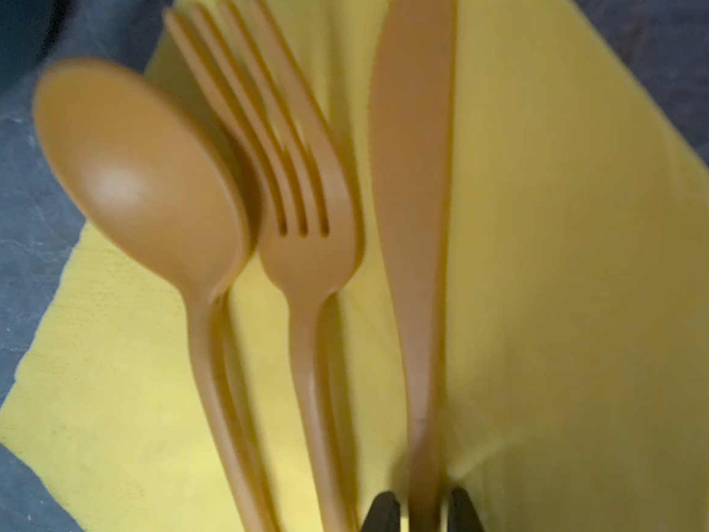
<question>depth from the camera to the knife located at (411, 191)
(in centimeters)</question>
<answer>Around 7.1 centimeters.</answer>
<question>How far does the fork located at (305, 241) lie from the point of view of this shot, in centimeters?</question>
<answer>About 8.4 centimeters from the camera.</answer>
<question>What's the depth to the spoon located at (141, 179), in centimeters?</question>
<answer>It's about 8.4 centimeters away.</answer>
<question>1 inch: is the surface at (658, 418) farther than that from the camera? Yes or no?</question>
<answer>Yes</answer>
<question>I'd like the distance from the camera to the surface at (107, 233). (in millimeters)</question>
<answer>Roughly 97 millimeters.</answer>
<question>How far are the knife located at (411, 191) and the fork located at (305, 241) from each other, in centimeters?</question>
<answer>I get 2.5 centimeters.</answer>
